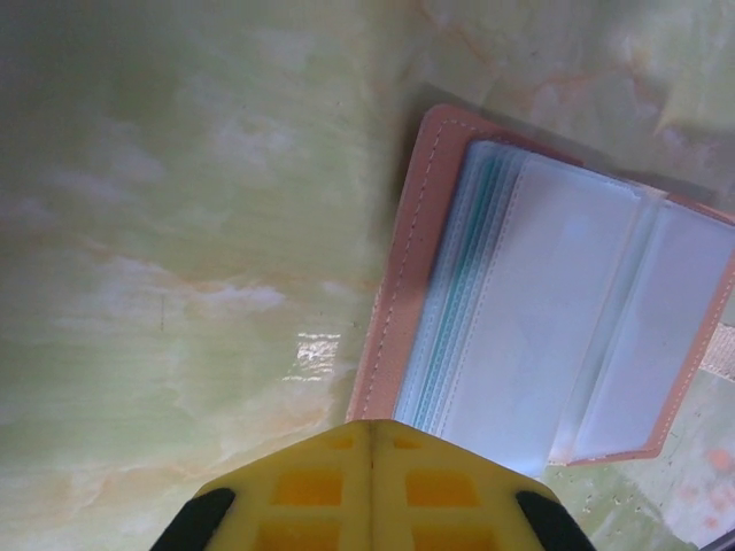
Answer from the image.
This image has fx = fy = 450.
From where the picture was taken, the point at 37,260 is about 74 millimeters away.
The point at 125,207 has a depth from the camera of 78 millimeters.
The camera depth at the point at 192,398 is 95 millimeters.
As far as I can tell, the point at 565,32 is 115 millimeters from the camera.
The z-distance from the camera to the point at 402,364 is 111 millimeters.
From the viewpoint of this photo, the point at 291,102 is 86 millimeters away.
